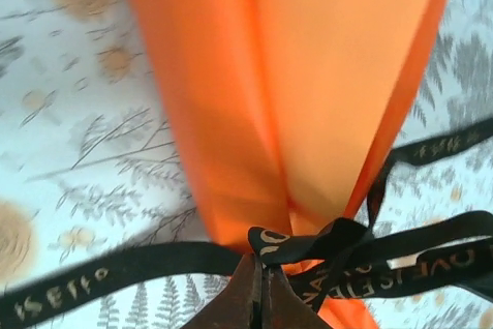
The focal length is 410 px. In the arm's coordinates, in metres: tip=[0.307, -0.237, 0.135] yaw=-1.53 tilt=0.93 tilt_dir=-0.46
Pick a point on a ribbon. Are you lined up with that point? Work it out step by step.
Ribbon: at (56, 289)
Where the gripper would land, going straight down: (158, 228)
Gap right in the picture ≈ -0.059 m
Gap up in the picture ≈ -0.031 m
Picture right, in the arm's axes = (cos(yaw), sin(yaw)) = (cos(-1.53), sin(-1.53)) = (0.041, -0.999)
Picture up, in the arm's axes = (-sin(yaw), cos(yaw)) = (0.999, 0.041)
Move = gap right × picture right + gap up × picture up = -0.059 × (0.041, -0.999) + (-0.031) × (0.999, 0.041) = (-0.033, 0.058) m
New position = tip + move = (0.307, -0.237) + (-0.033, 0.058) = (0.274, -0.179) m
Distance to move = √((-0.033)² + 0.058²) = 0.067 m
Lined up (within 0.02 m)? 0.067 ≥ 0.02, so no
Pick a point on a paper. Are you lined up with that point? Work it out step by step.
Paper: at (294, 89)
Where the gripper would land, going straight down: (158, 228)
Gap right in the picture ≈ 0.036 m
Gap up in the picture ≈ 0.073 m
Picture right, in the arm's axes = (cos(yaw), sin(yaw)) = (cos(-1.53), sin(-1.53)) = (0.041, -0.999)
Picture up, in the arm's axes = (-sin(yaw), cos(yaw)) = (0.999, 0.041)
Move = gap right × picture right + gap up × picture up = 0.036 × (0.041, -0.999) + 0.073 × (0.999, 0.041) = (0.074, -0.033) m
New position = tip + move = (0.307, -0.237) + (0.074, -0.033) = (0.381, -0.270) m
Distance to move = √(0.074² + (-0.033)²) = 0.081 m
Lined up (within 0.02 m)? 0.081 ≥ 0.02, so no
